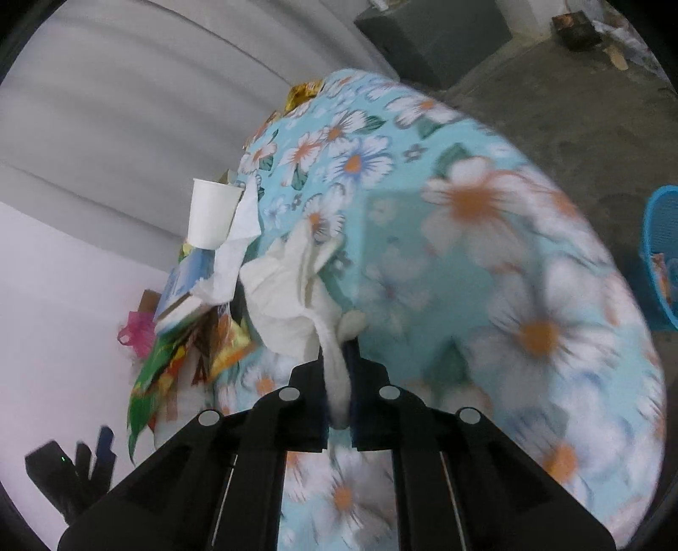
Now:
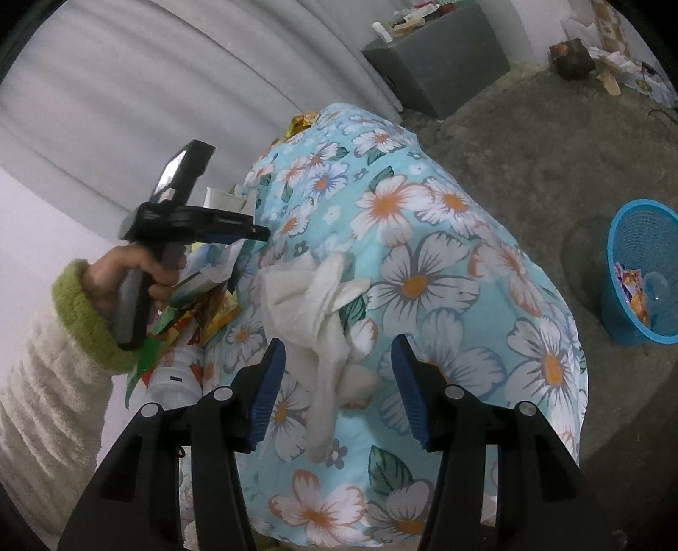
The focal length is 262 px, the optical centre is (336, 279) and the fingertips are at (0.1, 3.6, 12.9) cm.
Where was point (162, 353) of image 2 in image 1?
[160, 403]
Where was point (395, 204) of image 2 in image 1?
[488, 201]
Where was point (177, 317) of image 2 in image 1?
[168, 359]
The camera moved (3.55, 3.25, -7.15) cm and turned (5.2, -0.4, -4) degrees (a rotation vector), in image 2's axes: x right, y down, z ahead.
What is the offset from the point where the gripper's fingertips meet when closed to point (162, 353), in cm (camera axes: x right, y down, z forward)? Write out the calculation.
In image 1: (160, 403)
Lens distortion: too large to triangulate
Estimated depth ≈ 23.8 cm
Right of the camera ≈ -19.7 cm
Down from the camera ≈ 8.3 cm
Offset = (right, down, depth) - fingertips = (-19.7, 8.3, 23.8) - (0.1, 3.6, 12.9) = (-19.8, 4.7, 10.9) cm
Would closing now pinch that exact spot? no
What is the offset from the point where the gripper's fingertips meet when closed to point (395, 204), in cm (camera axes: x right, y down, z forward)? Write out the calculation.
In image 1: (488, 201)
Lens distortion: too large to triangulate
Estimated depth ≈ 18.4 cm
Right of the camera ≈ 4.4 cm
Down from the camera ≈ -5.6 cm
Offset = (right, down, depth) - fingertips = (4.4, -5.6, 18.4) - (0.1, 3.6, 12.9) = (4.3, -9.2, 5.5) cm
Would closing now pinch that exact spot? no
